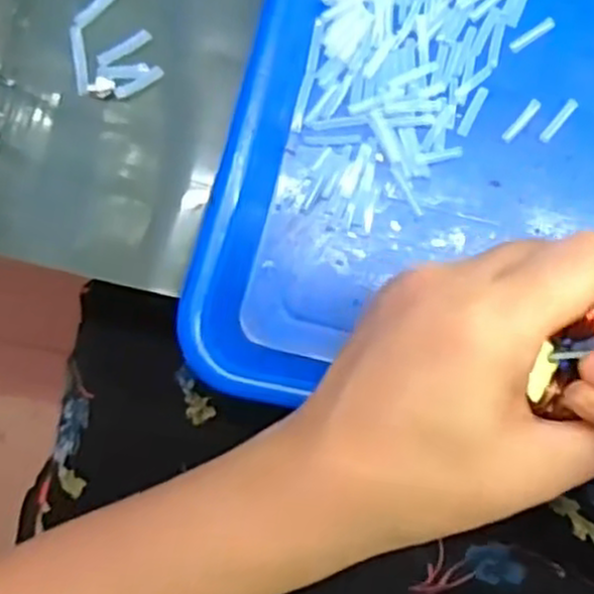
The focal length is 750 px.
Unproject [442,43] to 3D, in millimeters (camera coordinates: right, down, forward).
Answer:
(65, -113, 322)

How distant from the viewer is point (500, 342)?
20.7 cm

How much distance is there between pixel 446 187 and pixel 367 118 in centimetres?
4.5

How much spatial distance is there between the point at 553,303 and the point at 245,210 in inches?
5.81

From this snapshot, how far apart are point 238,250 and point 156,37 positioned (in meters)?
0.102

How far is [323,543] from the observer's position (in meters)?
0.236

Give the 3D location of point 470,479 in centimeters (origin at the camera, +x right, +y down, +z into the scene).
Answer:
(5.2, 5.4, 21.9)

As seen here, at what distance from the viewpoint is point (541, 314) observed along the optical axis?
20.7cm

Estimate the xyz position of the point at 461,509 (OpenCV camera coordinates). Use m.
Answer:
(0.050, 0.064, 0.222)

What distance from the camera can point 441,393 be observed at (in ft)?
0.699

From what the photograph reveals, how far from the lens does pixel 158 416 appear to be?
51.3 cm

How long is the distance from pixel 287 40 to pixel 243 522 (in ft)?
0.630

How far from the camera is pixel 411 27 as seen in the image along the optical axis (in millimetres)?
321

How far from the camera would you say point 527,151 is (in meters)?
0.320

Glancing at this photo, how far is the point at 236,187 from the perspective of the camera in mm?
307

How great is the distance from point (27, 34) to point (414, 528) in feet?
0.845

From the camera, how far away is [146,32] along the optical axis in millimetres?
334
